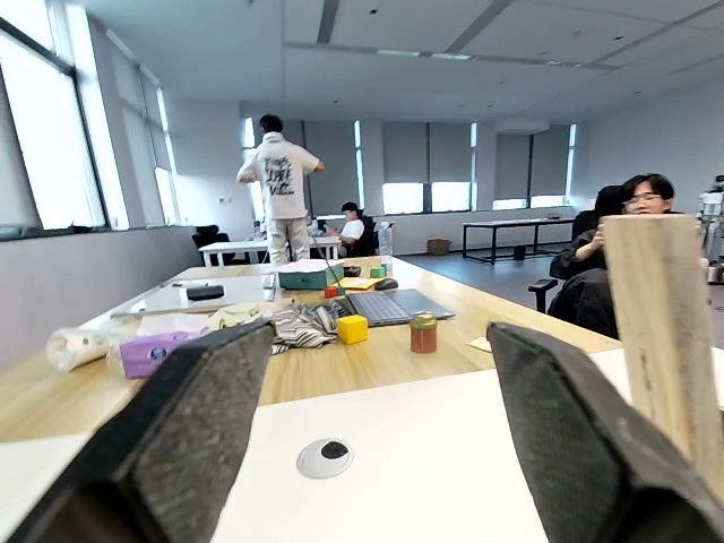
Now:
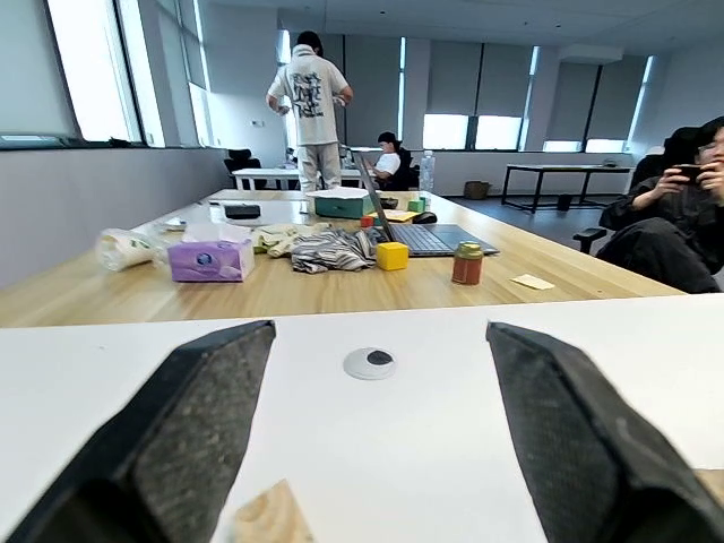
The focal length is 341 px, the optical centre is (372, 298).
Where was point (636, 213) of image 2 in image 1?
[580, 263]
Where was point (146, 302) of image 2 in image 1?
[94, 407]
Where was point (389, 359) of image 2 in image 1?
[345, 450]
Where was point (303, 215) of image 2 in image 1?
[268, 290]
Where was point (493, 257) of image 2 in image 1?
[450, 320]
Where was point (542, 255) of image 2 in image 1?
[495, 314]
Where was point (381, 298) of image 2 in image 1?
[341, 375]
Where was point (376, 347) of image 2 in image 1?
[330, 438]
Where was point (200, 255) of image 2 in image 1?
[154, 349]
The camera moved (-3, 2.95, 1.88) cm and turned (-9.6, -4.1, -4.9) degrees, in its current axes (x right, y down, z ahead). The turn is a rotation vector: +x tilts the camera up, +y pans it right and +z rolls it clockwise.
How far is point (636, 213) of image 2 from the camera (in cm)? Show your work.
Match in image 1: (580, 263)
Lens distortion: small
With the camera's turn undone = (580, 263) rotated by (9.6, 4.1, 4.9) degrees = (627, 221)
Disparity in x = 627 - 636 = -9 px, too small to triangulate
Depth by eye ≈ 126.0 cm
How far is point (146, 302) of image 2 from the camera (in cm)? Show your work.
Match in image 1: (94, 407)
Lens distortion: small
With the camera's turn undone = (94, 407) rotated by (9.6, 4.1, 4.9) degrees = (135, 322)
Disparity in y = 322 - 302 = 20 px
Pixels from centre = 322 - 298 = 24 px
Depth = (focal length · move down - pixels from centre · move ahead) / disparity = (341 · 2.95 - 24 · 1.88) / 20 = (1005.95 - 45.12) / 20 = 960.83 / 20 = 48.0 cm
